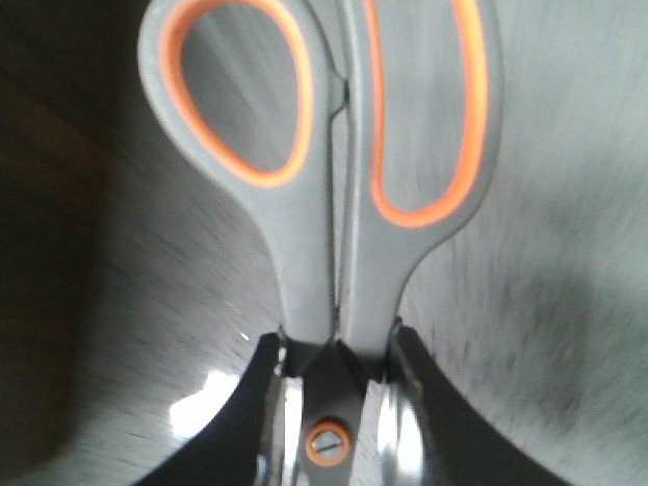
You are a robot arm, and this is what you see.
[request] distance from camera to the scissors at x=330, y=170?
[reply] Approximately 114 mm.
[request] Which is closer: the spot at pixel x=230, y=29, the spot at pixel x=371, y=391?
[reply] The spot at pixel x=371, y=391.
[request] How far back is the spot at pixel x=523, y=212 relative to the spot at pixel x=288, y=311, as seen by the camera?
[reply] Approximately 130 mm.
[request] How far off is the spot at pixel x=112, y=214 from whoever took this picture?
[reply] Approximately 271 mm.
[request] Find the distance between the spot at pixel x=150, y=317 and the camera.
[reply] Approximately 263 mm.
[request] Not the pixel distance, the real one: how far is the scissors at x=330, y=170 from the spot at pixel x=310, y=408?
[reply] Approximately 54 mm.
